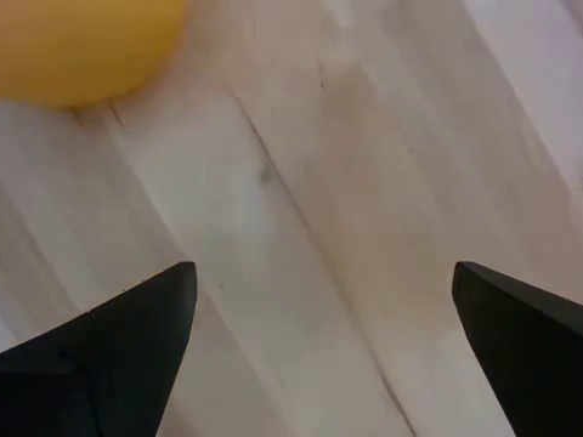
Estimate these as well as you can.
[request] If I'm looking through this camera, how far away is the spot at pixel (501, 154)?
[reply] 14.2 cm
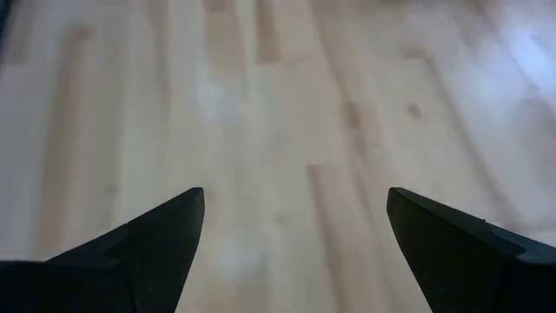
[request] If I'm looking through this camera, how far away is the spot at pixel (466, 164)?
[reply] 27.6 cm
